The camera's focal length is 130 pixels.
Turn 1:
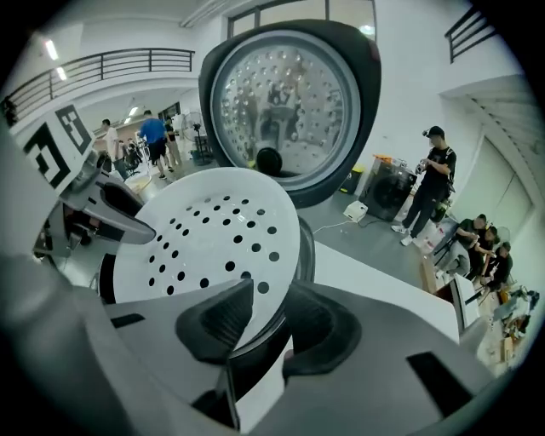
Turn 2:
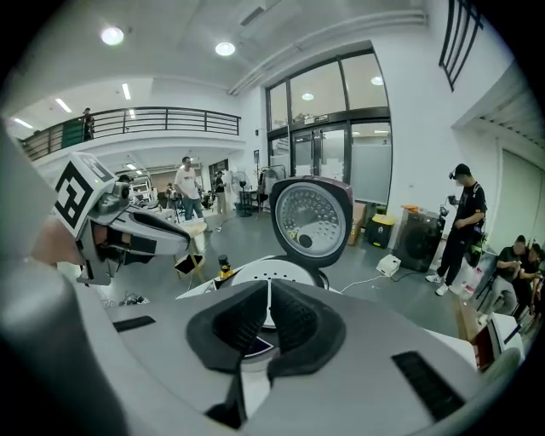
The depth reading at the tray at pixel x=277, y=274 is 41 centimeters.
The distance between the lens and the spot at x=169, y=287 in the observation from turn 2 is 123 centimeters.
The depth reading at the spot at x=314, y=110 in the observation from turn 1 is 12 centimeters.
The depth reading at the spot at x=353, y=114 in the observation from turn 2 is 205 centimeters.
